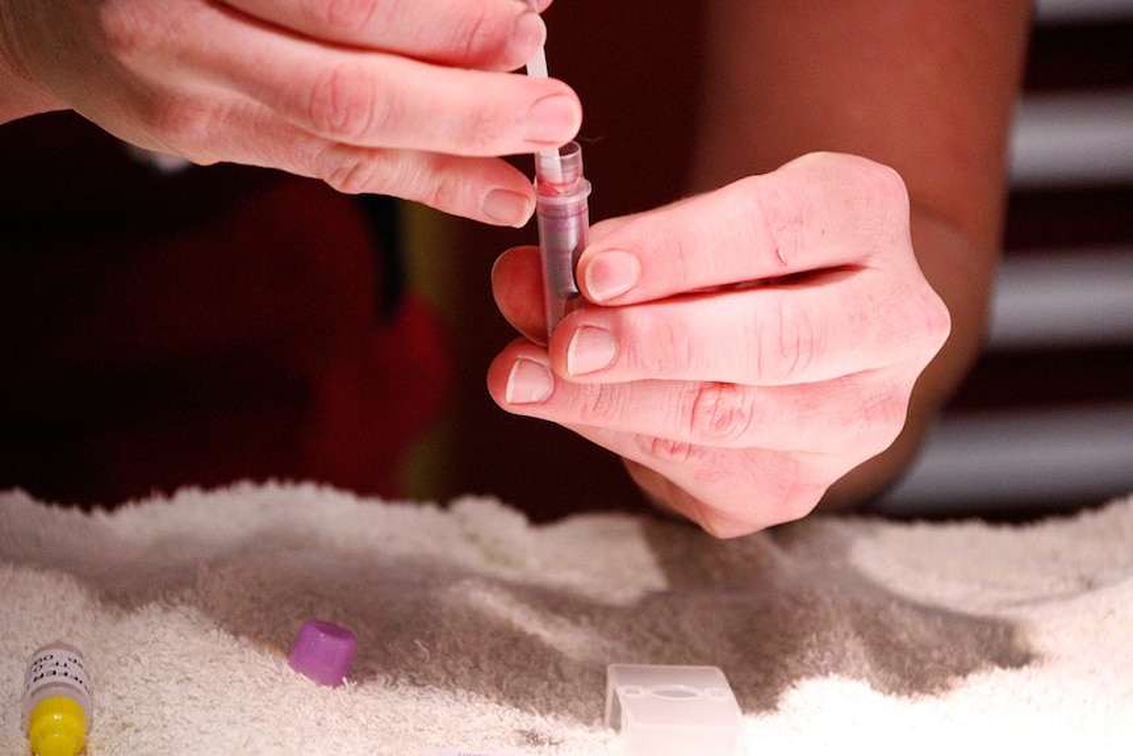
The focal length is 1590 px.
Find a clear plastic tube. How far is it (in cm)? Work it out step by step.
Pixel: (561, 226)
Endpoints: (548, 334), (564, 145)
Span in pixels = sqrt((564 - 548)**2 + (334 - 145)**2) = 190 px
Physical span ~ 3.8 cm
Depth = focal length * physical span / span in pixels = 1590 * 3.8 / 190 = 31.8 cm
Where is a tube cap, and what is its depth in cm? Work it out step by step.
Pixel: (323, 652)
Endpoints: (299, 631), (348, 673)
Span in pixels = sqrt((348 - 299)**2 + (673 - 631)**2) = 65 px
Physical span ~ 1.4 cm
Depth = focal length * physical span / span in pixels = 1590 * 1.4 / 65 = 34.2 cm
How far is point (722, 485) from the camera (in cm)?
36.8
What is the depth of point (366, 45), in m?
0.293
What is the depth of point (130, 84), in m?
0.305
